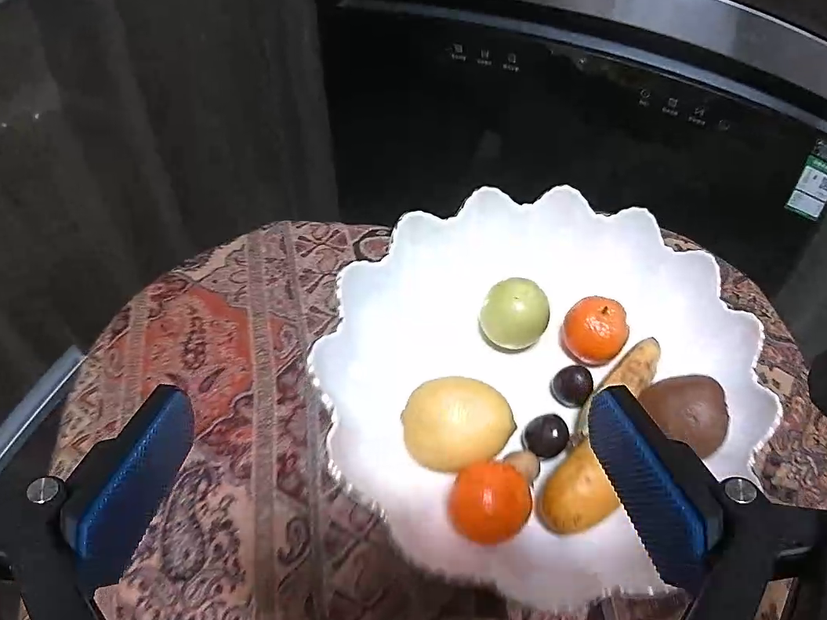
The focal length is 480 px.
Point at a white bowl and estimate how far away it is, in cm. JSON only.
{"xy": [407, 329], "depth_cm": 31.5}
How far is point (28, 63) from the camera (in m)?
0.272
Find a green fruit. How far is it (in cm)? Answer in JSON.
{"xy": [516, 305], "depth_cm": 30.8}
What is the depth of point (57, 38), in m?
0.286
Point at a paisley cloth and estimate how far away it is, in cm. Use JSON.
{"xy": [268, 605], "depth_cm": 21.0}
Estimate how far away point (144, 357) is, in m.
0.333
